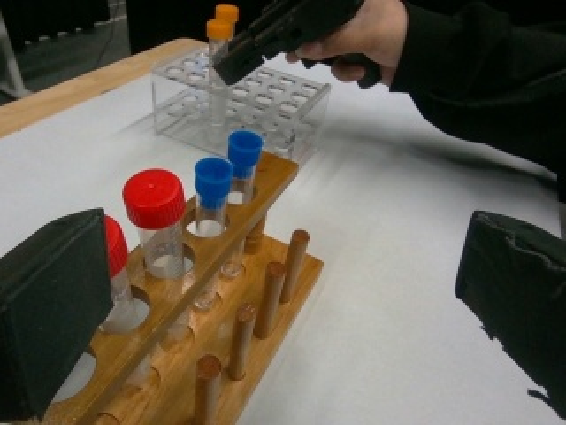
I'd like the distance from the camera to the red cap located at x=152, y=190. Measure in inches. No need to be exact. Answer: 5 in
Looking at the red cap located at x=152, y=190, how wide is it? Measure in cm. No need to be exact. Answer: 2 cm
